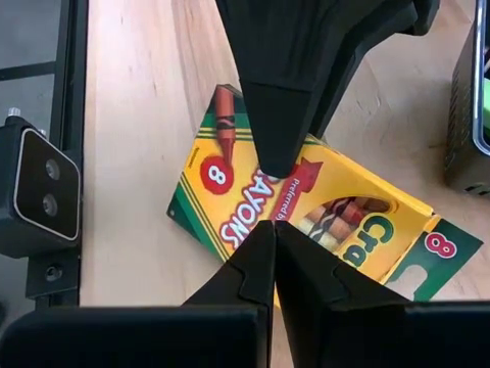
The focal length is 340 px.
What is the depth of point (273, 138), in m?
0.123
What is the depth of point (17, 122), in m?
0.140
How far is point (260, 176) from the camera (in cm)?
13.4
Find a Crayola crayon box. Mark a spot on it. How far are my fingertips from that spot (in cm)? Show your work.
Where the fingertips would meet: pixel (280, 241), depth ≈ 10.9 cm
Crayola crayon box: pixel (373, 225), depth ≈ 11.7 cm
Ahead = object depth − fingertip depth = 11.7 − 10.9 = 0.8 cm
Right of the fingertips ≈ 3.3 cm
Down from the fingertips ≈ -0.4 cm
Straight-line distance = √(ahead² + right² + down²) = √(0.8² + 3.3² + (-0.4)²) = 3.4 cm
